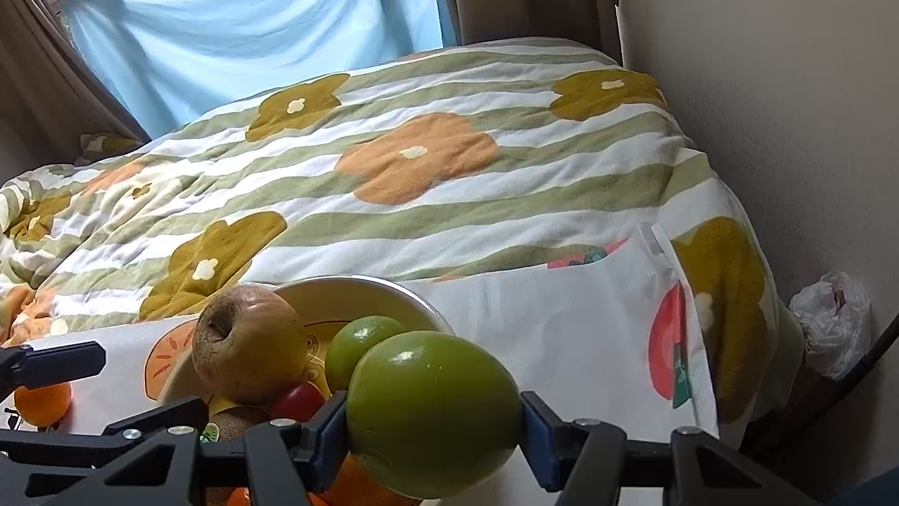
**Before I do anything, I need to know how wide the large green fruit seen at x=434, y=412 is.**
That'd be about 5 cm.

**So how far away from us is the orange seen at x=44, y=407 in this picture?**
Looks like 29 cm.

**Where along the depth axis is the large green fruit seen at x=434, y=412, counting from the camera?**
Maybe 11 cm.

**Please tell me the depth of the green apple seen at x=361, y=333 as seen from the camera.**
It's 24 cm away.

